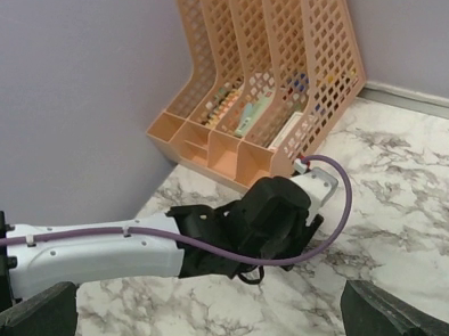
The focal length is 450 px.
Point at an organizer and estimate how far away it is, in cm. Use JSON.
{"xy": [277, 75], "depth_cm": 79.7}
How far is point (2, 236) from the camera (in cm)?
44.2
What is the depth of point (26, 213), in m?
0.85
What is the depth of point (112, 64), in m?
0.85
